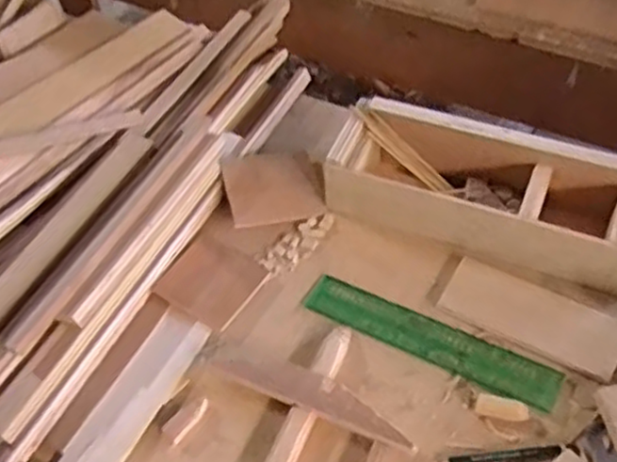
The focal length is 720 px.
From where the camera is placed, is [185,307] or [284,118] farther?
[284,118]

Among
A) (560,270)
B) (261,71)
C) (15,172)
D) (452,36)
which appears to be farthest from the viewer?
(452,36)

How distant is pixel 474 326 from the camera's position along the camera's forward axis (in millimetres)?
690

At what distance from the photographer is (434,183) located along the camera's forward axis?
765 millimetres

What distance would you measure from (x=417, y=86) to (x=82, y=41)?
549 millimetres

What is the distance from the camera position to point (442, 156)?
748mm

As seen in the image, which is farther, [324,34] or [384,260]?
[324,34]

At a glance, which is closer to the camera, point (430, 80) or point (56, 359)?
point (56, 359)

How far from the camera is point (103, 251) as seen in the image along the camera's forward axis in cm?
68.1

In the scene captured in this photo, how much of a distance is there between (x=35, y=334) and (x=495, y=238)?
438 millimetres

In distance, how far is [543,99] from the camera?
3.638 ft

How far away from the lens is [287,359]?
0.678 metres

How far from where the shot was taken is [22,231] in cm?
74.7

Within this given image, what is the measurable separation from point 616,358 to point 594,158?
196 millimetres

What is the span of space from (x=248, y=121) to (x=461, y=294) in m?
0.321

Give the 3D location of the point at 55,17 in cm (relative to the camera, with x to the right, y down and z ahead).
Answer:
(-31.9, -26.9, 92.1)

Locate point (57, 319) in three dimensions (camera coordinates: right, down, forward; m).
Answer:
(-0.228, 0.081, 0.657)

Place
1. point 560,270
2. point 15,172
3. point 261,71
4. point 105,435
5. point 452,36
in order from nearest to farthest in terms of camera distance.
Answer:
point 105,435
point 560,270
point 15,172
point 261,71
point 452,36

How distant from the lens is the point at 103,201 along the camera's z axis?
745 mm

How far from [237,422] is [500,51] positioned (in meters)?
0.726

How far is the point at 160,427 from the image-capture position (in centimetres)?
63.4

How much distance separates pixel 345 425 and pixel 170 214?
0.277m

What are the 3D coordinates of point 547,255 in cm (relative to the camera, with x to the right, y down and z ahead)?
(23.1, 2.4, 68.9)
